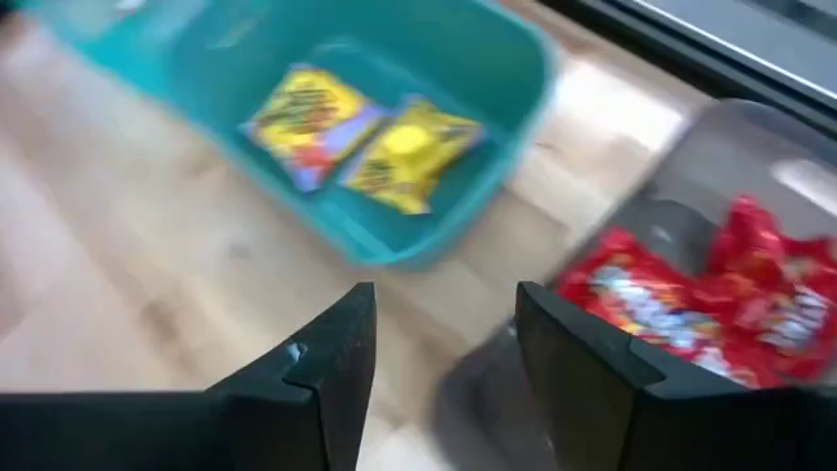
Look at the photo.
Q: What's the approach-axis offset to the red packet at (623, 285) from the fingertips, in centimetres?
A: Moving straight along its axis, the tool tip reaches the level of the red packet at (623, 285) after 9.0 centimetres.
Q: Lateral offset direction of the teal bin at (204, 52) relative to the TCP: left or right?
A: The lateral correction needed for the teal bin at (204, 52) is to the left.
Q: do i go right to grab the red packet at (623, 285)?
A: Yes
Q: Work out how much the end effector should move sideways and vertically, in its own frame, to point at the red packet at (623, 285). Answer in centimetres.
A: The alignment correction needed for the red packet at (623, 285) in gripper coordinates is 9.1 centimetres right and 4.1 centimetres down.
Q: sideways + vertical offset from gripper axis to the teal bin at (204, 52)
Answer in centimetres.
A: Aligning the claw with the teal bin at (204, 52) in the gripper frame takes 14.1 centimetres left and 6.8 centimetres up.
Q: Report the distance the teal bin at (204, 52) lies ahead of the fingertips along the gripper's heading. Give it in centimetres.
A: The gripper's remaining advance to be level with the teal bin at (204, 52) is 18.6 centimetres.
